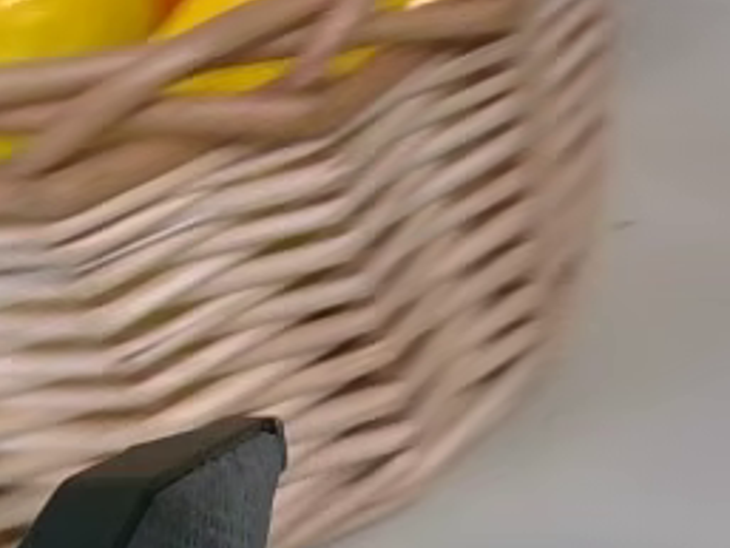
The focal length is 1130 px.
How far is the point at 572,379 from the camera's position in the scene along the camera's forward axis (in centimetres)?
21.7

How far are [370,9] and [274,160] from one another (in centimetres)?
2.3

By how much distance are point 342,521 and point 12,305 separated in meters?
0.073

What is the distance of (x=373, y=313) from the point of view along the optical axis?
0.576 ft

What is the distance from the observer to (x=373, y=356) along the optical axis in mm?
181

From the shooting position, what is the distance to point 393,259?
0.566ft

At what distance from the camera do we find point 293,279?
0.537 ft

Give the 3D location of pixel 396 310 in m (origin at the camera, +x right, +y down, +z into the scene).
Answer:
(0.005, 0.006, 0.179)

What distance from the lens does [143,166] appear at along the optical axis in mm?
142

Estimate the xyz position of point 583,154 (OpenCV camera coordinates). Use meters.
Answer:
(0.039, -0.022, 0.202)

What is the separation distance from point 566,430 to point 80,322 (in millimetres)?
94

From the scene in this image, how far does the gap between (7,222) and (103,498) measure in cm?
7.1

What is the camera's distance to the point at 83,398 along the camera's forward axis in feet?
0.537

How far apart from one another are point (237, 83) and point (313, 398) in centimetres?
5.6

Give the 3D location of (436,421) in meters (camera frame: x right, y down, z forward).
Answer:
(0.013, 0.026, 0.200)

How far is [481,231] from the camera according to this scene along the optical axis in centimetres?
18.5

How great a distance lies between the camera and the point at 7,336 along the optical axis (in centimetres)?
15.4
